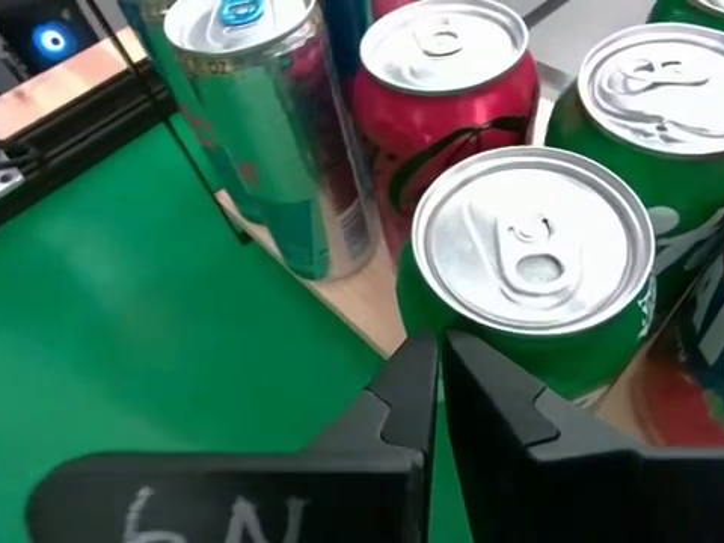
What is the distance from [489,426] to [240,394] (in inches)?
9.19

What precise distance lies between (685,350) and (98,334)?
0.323 m

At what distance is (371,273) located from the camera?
0.842ft

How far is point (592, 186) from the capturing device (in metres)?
0.114

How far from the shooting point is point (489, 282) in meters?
0.106

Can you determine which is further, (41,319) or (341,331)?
(41,319)

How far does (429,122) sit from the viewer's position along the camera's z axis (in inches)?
5.92

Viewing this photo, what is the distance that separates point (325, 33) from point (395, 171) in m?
0.054

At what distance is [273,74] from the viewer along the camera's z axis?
16.3 cm

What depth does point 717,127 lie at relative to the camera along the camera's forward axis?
11.4 cm

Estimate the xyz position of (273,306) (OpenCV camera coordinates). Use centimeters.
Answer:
(-5.4, 2.2, 31.3)

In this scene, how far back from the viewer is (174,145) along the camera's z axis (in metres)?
0.417

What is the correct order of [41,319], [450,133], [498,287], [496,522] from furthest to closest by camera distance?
[41,319]
[450,133]
[498,287]
[496,522]

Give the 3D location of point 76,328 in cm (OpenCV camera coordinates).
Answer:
(-18.4, 3.7, 33.1)

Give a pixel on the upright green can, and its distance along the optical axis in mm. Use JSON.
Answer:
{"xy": [539, 270], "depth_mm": 105}

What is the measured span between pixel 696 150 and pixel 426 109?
0.074 metres

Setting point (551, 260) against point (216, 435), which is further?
point (216, 435)

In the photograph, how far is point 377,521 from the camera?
36 millimetres
